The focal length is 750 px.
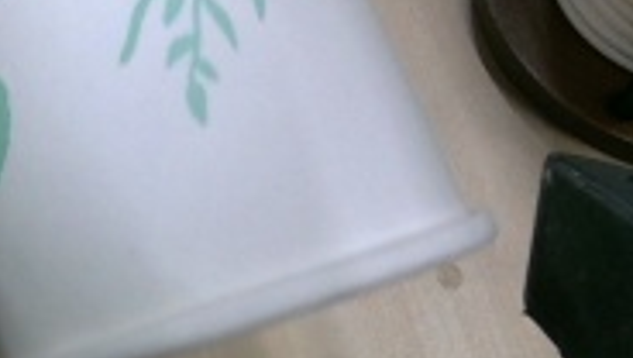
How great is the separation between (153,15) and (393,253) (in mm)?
27

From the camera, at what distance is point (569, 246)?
0.103 m

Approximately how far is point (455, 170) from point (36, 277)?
0.511ft

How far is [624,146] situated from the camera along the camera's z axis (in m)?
0.198

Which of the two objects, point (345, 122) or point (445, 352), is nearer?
point (345, 122)

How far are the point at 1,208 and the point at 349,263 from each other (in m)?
0.029

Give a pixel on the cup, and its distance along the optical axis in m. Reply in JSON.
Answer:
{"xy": [135, 60], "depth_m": 0.059}

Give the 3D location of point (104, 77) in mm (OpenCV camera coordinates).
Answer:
(-17, -8, 59)

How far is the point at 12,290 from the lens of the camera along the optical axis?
0.060 m

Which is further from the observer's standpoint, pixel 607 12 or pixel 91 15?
pixel 607 12

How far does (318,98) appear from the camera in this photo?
0.062 meters

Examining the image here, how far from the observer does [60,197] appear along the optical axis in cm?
5.8

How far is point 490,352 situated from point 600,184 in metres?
0.096

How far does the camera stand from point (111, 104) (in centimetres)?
5.8

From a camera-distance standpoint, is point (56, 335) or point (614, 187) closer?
point (56, 335)

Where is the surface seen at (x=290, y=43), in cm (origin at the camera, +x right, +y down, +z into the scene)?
(-0.2, -1.1, 6.3)

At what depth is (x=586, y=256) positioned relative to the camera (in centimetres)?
10.0

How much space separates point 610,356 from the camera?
0.320 feet
